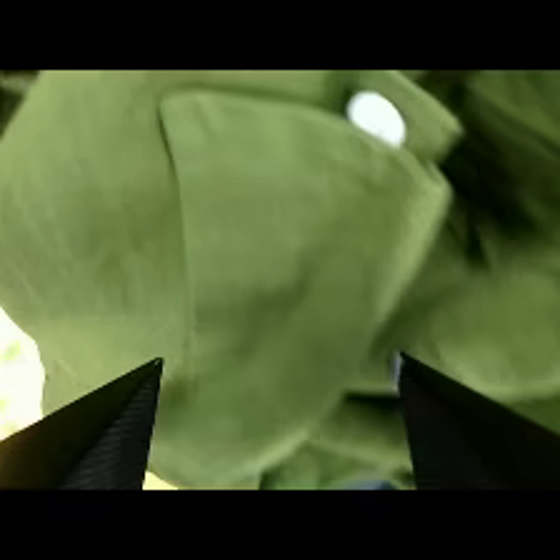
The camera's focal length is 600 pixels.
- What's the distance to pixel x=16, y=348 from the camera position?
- Around 26.2 cm
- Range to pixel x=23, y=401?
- Around 26.6 cm
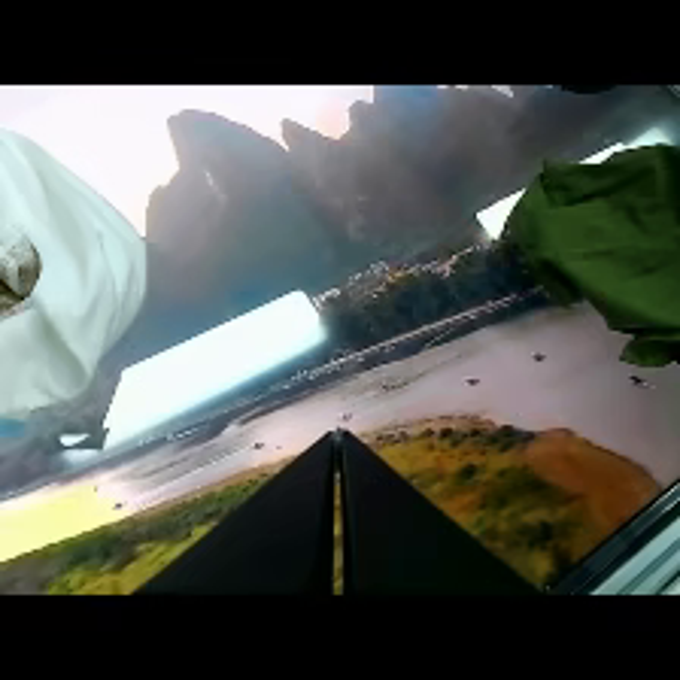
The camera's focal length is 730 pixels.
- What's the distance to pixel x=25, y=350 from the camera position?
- Around 57.5 cm
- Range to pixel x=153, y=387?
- Around 67.9 cm
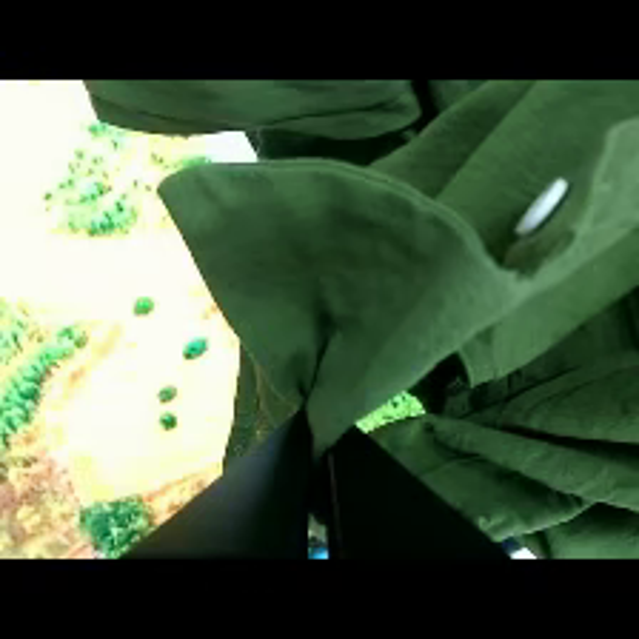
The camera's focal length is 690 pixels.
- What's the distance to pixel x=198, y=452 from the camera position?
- Around 32.6 cm
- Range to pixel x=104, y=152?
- Around 29.3 cm
